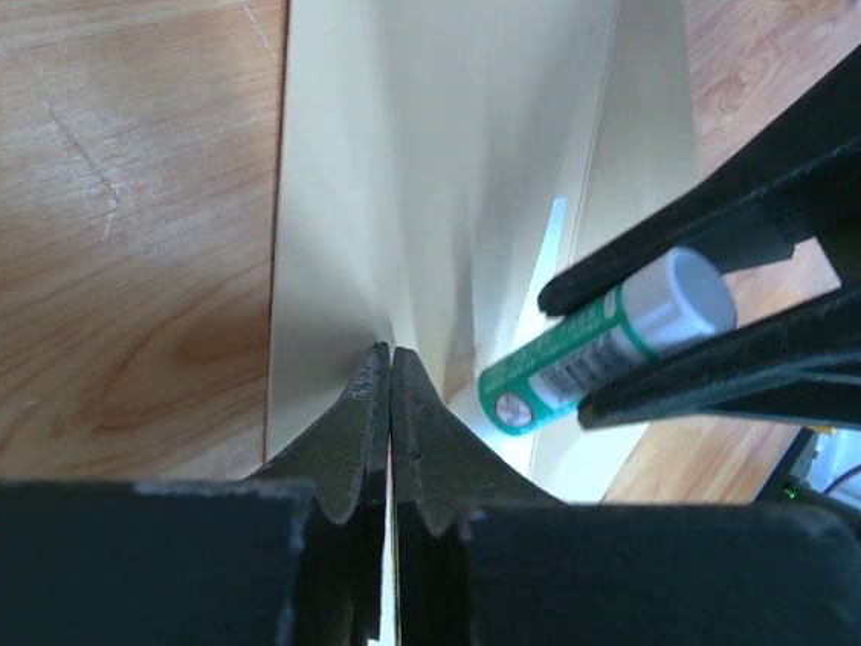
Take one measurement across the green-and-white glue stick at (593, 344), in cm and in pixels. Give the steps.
True span ≈ 6.2 cm
Edge pixels: (479, 405), (721, 278)
Span in pixels = √((721 − 479)² + (405 − 278)²) = 273 px
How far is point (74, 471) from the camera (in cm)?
10.9
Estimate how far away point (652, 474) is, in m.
0.325
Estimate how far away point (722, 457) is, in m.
0.416
